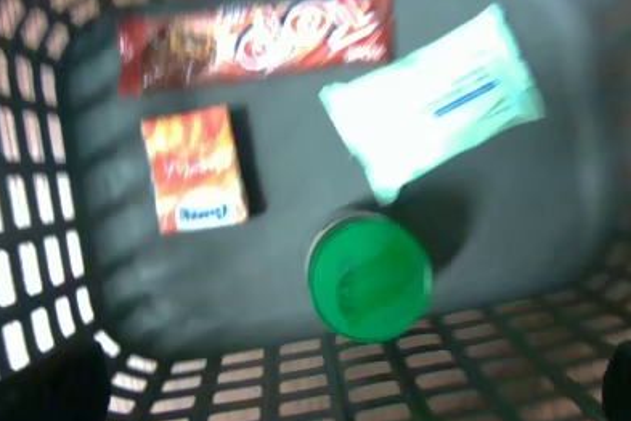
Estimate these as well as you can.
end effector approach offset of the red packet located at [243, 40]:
26.5 cm
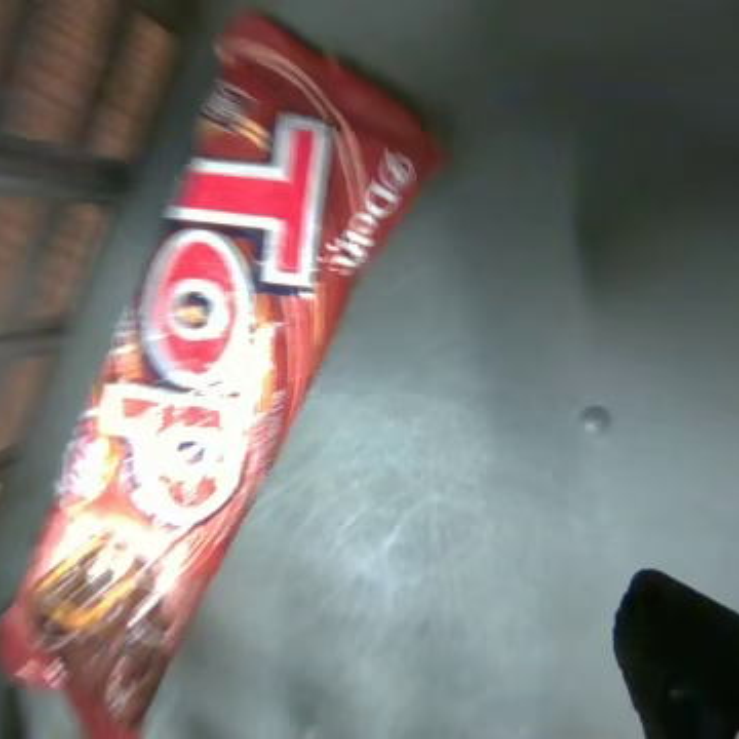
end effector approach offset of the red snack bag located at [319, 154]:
6.8 cm
